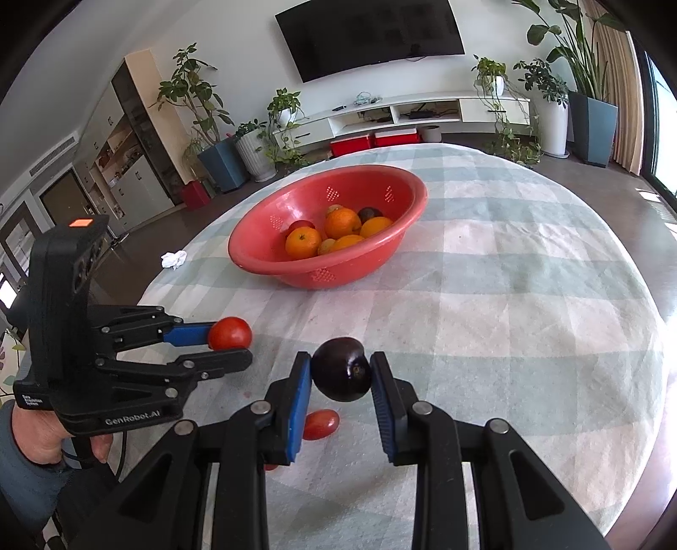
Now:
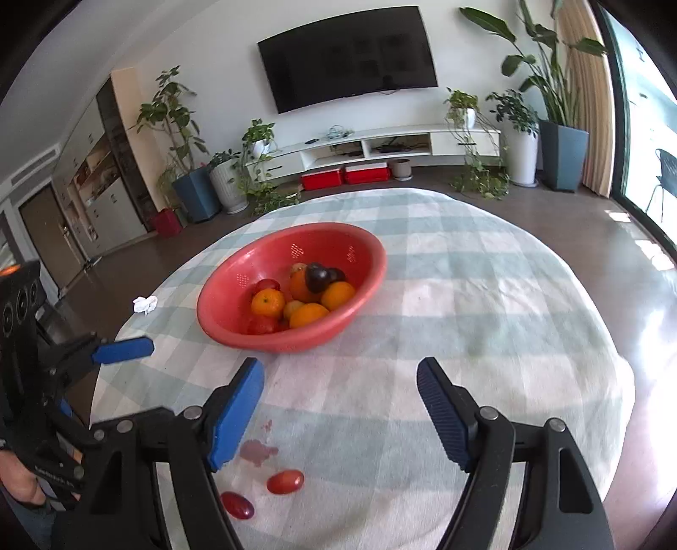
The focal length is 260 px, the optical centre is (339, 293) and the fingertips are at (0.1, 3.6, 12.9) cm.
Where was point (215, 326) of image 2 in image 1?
[249, 259]
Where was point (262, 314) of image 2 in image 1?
[298, 251]
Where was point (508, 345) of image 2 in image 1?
[553, 285]
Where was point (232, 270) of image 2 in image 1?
[265, 212]
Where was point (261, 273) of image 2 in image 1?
[295, 215]
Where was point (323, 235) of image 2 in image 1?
[359, 177]
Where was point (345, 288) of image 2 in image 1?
[382, 221]
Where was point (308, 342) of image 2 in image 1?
[345, 270]
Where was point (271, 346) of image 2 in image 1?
[306, 273]
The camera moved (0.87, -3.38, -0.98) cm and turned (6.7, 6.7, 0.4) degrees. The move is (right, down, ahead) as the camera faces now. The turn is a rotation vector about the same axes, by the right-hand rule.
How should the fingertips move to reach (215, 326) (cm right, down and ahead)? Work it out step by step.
Same point in image 1: (249, 259)
Lens distortion: too large to triangulate
Depth by eye ≈ 20.4 cm
Right of the camera ≈ -10.6 cm
Down from the camera ≈ 2.8 cm
Offset = (right, down, depth) - fingertips = (-10.6, 2.8, 20.4) - (0.1, 3.6, 12.9) = (-10.7, -0.8, 7.5) cm
Between the fingers? no
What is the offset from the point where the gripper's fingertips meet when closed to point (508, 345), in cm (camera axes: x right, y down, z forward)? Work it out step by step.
Same point in image 1: (553, 285)
Lens distortion: too large to triangulate
Depth by eye ≈ 19.0 cm
Right of the camera ≈ 14.9 cm
Down from the camera ≈ 4.5 cm
Offset = (right, down, depth) - fingertips = (14.9, 4.5, 19.0) - (0.1, 3.6, 12.9) = (14.8, 0.9, 6.1) cm
Between the fingers? no
